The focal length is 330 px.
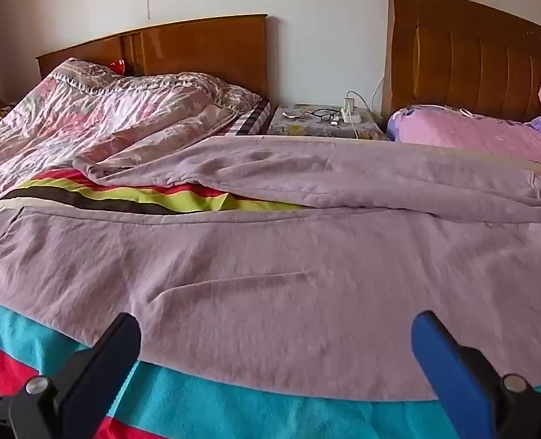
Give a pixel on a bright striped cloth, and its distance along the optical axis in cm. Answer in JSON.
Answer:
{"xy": [256, 421], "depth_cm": 21.0}

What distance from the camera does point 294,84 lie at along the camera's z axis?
1.633m

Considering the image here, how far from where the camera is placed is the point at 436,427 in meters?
0.188

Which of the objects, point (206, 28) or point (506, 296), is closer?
point (506, 296)

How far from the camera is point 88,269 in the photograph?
330mm

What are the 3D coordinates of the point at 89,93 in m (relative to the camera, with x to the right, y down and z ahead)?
(-0.932, -0.653, 1.413)

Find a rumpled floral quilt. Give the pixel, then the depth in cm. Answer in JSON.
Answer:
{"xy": [12, 151], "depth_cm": 112.2}

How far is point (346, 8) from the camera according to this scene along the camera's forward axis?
4.485ft

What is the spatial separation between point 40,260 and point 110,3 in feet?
5.977

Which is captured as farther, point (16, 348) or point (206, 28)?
point (206, 28)

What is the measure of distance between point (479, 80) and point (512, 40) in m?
0.350

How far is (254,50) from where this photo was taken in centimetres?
150.4

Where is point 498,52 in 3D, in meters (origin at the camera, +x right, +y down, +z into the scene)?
(1.154, -0.861, 1.211)

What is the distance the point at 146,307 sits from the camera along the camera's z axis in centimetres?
29.8

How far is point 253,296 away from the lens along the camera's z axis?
31.6 centimetres

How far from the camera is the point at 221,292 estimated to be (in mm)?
319

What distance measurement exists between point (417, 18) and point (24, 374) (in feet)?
5.808

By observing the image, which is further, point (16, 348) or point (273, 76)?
point (273, 76)

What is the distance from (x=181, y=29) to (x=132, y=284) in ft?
5.247
